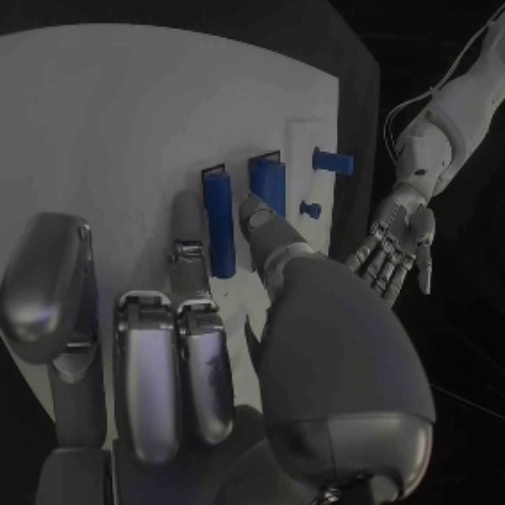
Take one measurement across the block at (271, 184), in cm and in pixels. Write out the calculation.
Actual size ~ 2.5 cm
Opposite edges: (250, 184), (284, 184)
Size in pixels = 284 - 250 = 34 px
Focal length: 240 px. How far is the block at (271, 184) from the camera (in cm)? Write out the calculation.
Depth = focal length * actual size / size in pixels = 240 * 2.5 / 34 = 17.6 cm
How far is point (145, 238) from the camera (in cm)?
13.0
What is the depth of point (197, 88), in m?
0.13
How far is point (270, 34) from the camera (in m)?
0.17
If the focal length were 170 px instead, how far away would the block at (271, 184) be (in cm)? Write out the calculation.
Depth = focal length * actual size / size in pixels = 170 * 2.5 / 34 = 12.5 cm
